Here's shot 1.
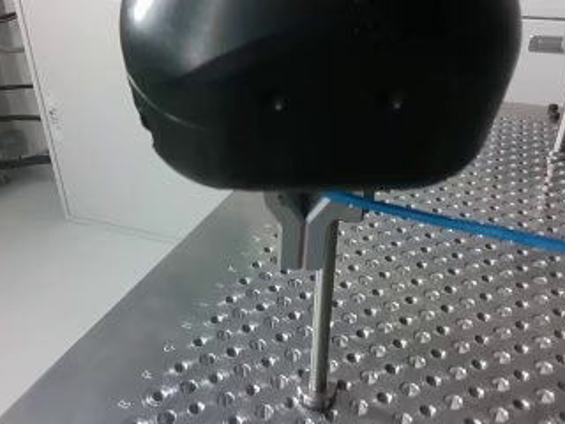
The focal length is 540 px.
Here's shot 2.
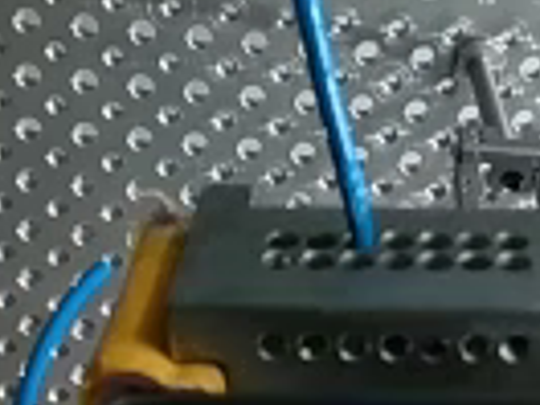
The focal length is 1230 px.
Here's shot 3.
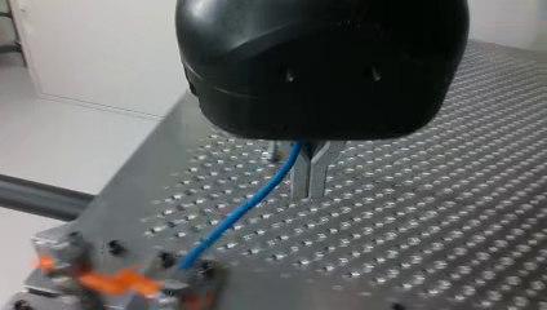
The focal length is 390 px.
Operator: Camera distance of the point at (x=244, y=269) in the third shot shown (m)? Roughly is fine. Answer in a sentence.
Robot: The distance between the lens and the point at (x=244, y=269) in the third shot shown is 0.30 m.
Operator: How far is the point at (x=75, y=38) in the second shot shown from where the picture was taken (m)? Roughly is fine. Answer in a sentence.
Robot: Seen from the camera, the point at (x=75, y=38) in the second shot shown lies at a depth of 0.47 m.
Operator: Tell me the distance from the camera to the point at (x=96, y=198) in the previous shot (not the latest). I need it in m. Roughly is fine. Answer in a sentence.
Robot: The camera's distance to the point at (x=96, y=198) in the previous shot (not the latest) comes out to 0.49 m.
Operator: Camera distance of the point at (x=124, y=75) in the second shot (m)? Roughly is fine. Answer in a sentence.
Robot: The photo places the point at (x=124, y=75) in the second shot at a depth of 0.47 m.
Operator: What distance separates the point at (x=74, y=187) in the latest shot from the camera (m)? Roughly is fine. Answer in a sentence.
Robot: The depth of the point at (x=74, y=187) in the latest shot is 1.29 m.
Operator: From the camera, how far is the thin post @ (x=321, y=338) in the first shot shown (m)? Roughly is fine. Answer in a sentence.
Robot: Along the camera's viewing axis, the thin post @ (x=321, y=338) in the first shot shown is 0.24 m out.
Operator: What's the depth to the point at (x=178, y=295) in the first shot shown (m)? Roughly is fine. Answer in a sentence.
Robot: Judging by eye, the point at (x=178, y=295) in the first shot shown is 0.32 m from the camera.
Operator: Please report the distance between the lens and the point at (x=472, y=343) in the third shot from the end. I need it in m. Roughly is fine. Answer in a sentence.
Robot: The estimated depth of the point at (x=472, y=343) in the third shot from the end from the camera is 0.29 m.
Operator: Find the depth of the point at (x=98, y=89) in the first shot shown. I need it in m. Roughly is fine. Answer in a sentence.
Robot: The camera's distance to the point at (x=98, y=89) in the first shot shown comes out to 1.43 m.
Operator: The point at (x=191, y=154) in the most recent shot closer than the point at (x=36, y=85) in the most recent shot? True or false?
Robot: True.
